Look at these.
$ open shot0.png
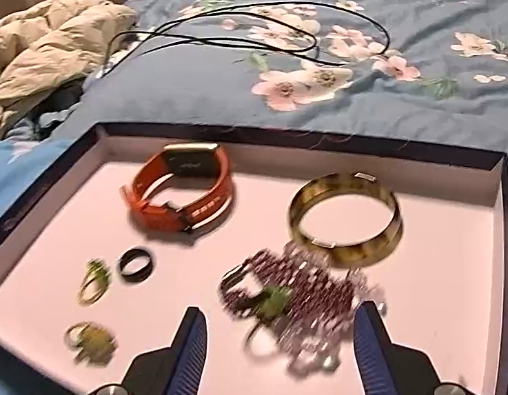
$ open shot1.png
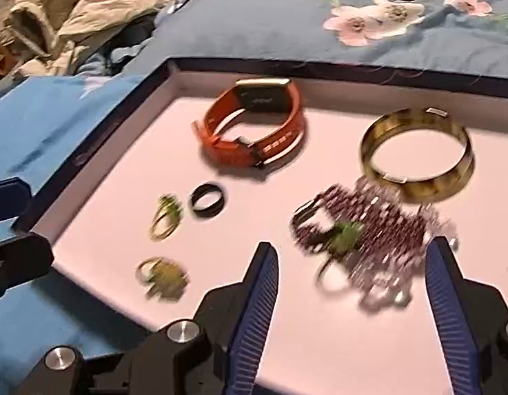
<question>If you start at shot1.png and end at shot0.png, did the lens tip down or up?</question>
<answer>Up</answer>
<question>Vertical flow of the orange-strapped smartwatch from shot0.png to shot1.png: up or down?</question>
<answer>Up</answer>
